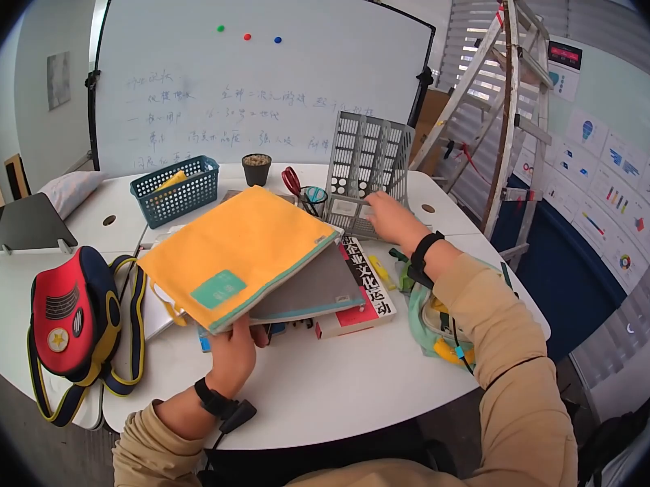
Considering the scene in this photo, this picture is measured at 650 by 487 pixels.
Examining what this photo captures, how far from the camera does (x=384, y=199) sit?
526 mm

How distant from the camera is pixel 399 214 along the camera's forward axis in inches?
18.92

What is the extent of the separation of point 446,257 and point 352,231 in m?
0.331

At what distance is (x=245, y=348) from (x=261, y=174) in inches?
27.17

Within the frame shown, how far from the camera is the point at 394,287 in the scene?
59.8cm

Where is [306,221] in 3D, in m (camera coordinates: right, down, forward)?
(-0.037, -0.045, 0.511)

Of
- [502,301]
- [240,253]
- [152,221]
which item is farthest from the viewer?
[152,221]

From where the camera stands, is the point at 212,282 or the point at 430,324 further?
the point at 430,324

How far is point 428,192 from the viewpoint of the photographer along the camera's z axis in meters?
1.015

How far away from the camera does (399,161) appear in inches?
31.12

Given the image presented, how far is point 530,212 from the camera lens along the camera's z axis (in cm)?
101.1

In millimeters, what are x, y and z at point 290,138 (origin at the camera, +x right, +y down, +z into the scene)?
(-154, -458, 1011)

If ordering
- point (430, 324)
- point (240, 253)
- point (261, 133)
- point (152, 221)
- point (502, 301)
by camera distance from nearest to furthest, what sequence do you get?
point (502, 301) < point (240, 253) < point (430, 324) < point (152, 221) < point (261, 133)

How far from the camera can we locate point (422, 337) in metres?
0.482

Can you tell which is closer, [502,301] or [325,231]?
[502,301]

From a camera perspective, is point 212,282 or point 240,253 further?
point 240,253

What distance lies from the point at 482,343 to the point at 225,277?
0.415 m

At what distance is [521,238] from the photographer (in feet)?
3.677

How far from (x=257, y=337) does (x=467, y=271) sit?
35.6 cm

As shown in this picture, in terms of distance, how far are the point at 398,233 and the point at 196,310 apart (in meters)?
0.372

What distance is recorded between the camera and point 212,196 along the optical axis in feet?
2.495

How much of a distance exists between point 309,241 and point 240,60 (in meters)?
0.828

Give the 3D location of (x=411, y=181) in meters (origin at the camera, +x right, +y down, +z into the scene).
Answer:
(0.391, -0.282, 1.060)
